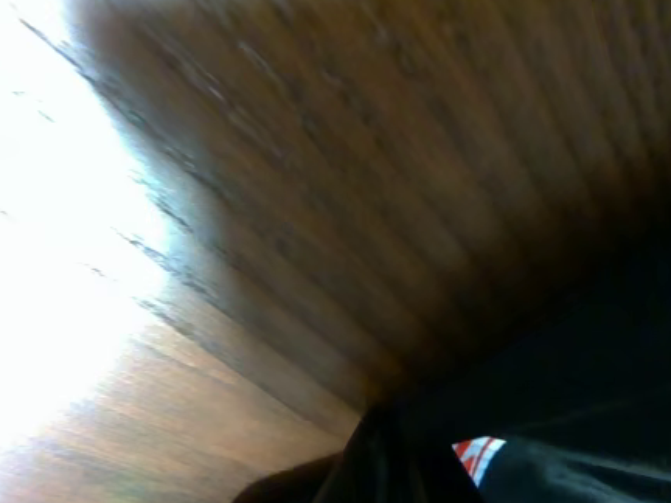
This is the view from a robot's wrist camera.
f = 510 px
I'm wondering how far point (385, 353) is from point (569, 281).
A) 3.2cm
B) 1.4cm
A
So how far away from us is point (569, 281) in this picture?
A) 7.6cm
B) 14.0cm
A
Distance of point (385, 353) from the lens?
A) 3.2cm
B) 5.2cm
C) 8.3cm
D) 2.0cm
C
Guess how far point (413, 225) is from the lens.
A) 10.4cm
B) 6.7cm
B
how far away is point (42, 81) from the camera in this shot
A) 2.9cm
B) 5.3cm
B
Which one is closer to the lens, point (83, 5) or point (654, 360), in this image?
A) point (654, 360)
B) point (83, 5)
B
